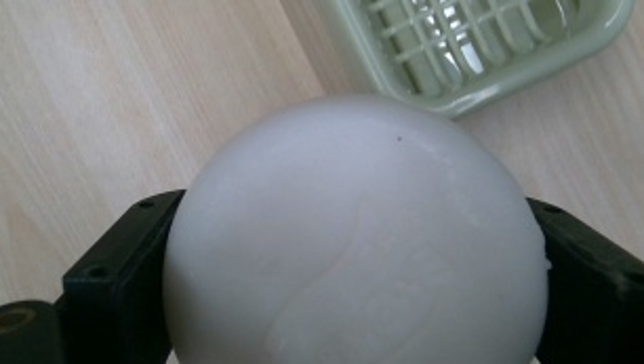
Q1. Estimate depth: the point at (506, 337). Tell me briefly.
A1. Approximately 7.1 centimetres.

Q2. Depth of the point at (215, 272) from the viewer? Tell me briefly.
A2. Looks like 7.1 centimetres.

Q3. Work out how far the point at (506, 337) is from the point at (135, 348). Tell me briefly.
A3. Best guess: 5.7 centimetres.

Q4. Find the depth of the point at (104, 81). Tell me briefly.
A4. Estimated at 17.2 centimetres.

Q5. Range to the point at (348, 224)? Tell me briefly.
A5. About 6.8 centimetres.

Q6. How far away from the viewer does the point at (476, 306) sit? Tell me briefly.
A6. I'd estimate 6.9 centimetres.

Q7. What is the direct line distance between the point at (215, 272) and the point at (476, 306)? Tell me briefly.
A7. I'd say 4.0 centimetres.

